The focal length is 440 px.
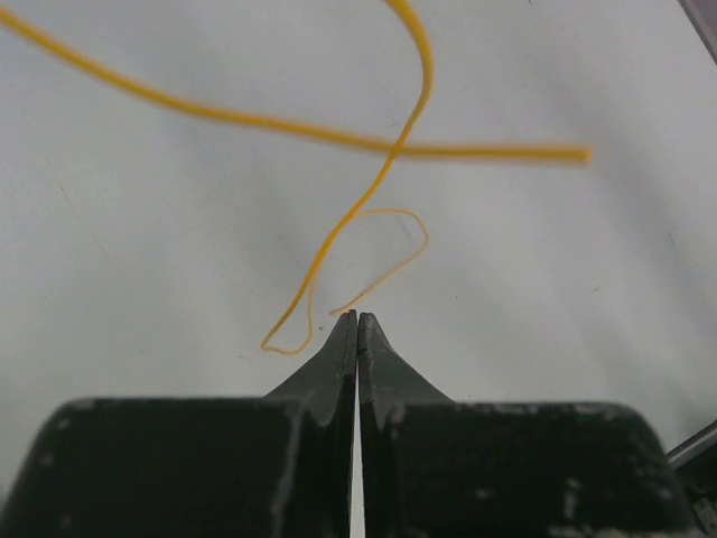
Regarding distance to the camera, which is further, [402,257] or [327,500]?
[402,257]

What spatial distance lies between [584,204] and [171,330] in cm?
40.4

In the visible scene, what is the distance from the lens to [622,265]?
431mm

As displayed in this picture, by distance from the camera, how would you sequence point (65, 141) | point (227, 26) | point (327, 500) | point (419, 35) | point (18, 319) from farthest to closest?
point (419, 35)
point (227, 26)
point (65, 141)
point (18, 319)
point (327, 500)

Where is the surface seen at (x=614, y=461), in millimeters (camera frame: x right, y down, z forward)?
(19, 14, 32)

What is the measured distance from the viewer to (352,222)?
0.399 m

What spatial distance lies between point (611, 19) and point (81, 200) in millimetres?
571

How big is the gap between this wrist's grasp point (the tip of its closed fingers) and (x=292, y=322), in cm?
23.5

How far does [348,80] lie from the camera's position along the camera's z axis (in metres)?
0.422

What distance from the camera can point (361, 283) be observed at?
15.35 inches

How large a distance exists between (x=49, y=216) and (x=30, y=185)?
3.2 centimetres

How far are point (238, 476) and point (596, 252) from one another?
0.466 meters

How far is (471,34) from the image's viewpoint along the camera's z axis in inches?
17.76

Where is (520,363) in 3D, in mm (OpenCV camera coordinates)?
(144, 83, 398)

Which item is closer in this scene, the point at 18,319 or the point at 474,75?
the point at 18,319

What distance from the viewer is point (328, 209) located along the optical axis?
39.8 centimetres

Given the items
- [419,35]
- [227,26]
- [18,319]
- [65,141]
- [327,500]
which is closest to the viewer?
[327,500]

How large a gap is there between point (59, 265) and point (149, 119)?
147 millimetres

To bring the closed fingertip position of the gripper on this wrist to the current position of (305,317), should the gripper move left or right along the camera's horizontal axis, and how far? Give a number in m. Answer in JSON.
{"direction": "left", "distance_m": 0.047}

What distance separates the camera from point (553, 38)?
46.5cm

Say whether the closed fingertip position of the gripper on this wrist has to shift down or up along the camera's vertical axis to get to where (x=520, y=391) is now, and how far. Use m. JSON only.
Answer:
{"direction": "down", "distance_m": 0.090}

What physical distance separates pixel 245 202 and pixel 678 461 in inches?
18.15

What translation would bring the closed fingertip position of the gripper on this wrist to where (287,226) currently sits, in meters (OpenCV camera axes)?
(-0.065, -0.058, 0.240)

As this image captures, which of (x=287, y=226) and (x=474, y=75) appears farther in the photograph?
(x=474, y=75)

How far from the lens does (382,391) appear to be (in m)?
0.085

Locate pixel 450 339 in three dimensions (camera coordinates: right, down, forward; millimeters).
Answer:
(79, 60, 393)

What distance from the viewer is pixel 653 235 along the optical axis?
0.442 meters
